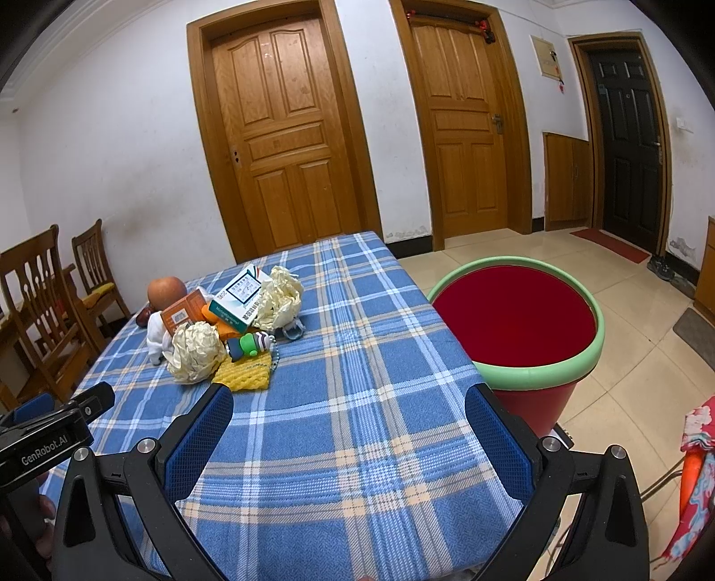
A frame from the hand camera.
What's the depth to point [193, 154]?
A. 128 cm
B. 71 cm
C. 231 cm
A
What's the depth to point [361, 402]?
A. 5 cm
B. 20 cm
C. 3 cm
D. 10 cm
B
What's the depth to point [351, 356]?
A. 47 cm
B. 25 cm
B
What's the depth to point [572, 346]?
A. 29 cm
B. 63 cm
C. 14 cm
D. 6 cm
A
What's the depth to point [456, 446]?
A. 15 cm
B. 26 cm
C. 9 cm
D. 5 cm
A
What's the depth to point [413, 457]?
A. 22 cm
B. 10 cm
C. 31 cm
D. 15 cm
D
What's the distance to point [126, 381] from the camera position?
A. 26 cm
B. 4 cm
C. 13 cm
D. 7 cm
A
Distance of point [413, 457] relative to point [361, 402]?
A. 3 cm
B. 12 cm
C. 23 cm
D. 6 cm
D
